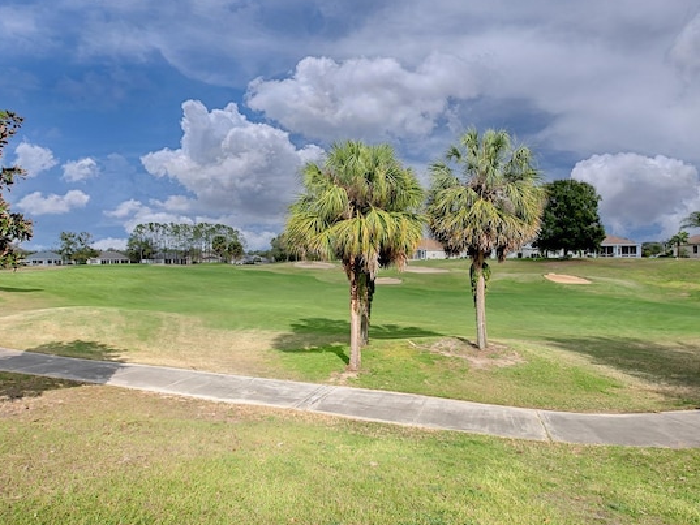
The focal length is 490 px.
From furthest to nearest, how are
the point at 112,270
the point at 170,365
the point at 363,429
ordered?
1. the point at 112,270
2. the point at 170,365
3. the point at 363,429

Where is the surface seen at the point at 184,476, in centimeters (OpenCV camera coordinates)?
(-192, 248, 575)

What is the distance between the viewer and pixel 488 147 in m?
15.3

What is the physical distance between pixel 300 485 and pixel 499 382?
855cm

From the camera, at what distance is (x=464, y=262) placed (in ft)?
240

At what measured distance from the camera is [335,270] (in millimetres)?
65007

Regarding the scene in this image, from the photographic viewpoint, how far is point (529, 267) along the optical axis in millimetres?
59822

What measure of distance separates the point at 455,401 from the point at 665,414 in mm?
4104

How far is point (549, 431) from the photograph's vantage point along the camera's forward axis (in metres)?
8.66

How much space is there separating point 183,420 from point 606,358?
1377cm

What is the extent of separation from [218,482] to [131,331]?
15278 mm

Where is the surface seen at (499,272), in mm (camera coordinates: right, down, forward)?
(16808, 1156, 54475)

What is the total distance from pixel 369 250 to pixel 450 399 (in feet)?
13.5

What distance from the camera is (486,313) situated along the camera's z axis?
2971 centimetres

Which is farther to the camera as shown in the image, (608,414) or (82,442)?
(608,414)

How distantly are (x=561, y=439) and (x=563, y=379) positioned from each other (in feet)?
17.5

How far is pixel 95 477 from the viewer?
564 centimetres

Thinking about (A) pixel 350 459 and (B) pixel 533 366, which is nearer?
(A) pixel 350 459

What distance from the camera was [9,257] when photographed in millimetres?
7864

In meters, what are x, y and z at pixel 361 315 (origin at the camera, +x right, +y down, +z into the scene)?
(0.39, 1.76, 16.13)

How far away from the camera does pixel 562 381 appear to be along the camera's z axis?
42.6 feet

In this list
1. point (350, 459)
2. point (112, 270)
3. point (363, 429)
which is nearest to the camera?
point (350, 459)

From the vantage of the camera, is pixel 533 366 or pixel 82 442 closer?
pixel 82 442
